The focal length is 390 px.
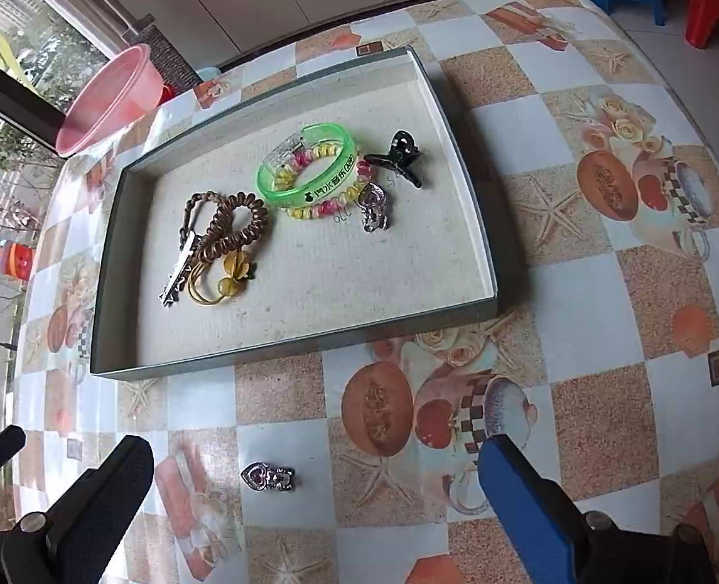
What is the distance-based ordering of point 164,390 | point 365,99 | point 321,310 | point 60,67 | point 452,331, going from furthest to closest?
point 60,67 → point 365,99 → point 164,390 → point 321,310 → point 452,331

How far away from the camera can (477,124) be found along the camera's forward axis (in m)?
0.251

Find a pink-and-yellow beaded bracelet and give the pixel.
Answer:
(324,209)

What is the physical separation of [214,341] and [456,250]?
17.0cm

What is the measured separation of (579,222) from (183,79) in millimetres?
1347

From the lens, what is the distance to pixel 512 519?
0.266 ft

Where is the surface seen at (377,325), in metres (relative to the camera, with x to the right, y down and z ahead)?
(0.009, 0.016, 0.190)

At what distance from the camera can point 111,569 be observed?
0.213 meters

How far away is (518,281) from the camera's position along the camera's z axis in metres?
0.208

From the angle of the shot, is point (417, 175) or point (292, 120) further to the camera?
point (292, 120)

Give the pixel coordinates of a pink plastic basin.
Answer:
(113, 95)

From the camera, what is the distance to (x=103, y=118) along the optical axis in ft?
2.307

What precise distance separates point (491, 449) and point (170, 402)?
0.235 m

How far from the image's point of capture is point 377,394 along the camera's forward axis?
210 millimetres

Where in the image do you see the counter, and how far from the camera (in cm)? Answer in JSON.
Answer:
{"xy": [601, 302], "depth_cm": 18.8}

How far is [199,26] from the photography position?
1072 millimetres

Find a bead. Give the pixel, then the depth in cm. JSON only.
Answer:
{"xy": [224, 277], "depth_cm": 26.5}

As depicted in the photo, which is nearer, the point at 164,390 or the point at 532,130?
the point at 532,130

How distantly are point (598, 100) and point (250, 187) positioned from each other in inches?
11.06

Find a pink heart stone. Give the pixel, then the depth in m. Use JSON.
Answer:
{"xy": [266, 478], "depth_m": 0.206}

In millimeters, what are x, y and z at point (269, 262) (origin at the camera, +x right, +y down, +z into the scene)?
(-61, -21, 258)

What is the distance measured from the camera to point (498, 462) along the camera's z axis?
3.71 inches
